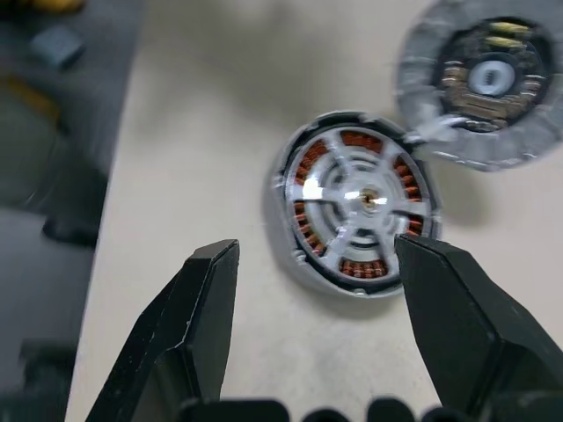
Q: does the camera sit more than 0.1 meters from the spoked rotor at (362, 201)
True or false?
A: true
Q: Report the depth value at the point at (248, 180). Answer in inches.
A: 7.1
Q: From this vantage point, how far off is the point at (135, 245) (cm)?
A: 15.7
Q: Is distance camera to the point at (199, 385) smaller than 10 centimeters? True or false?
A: true
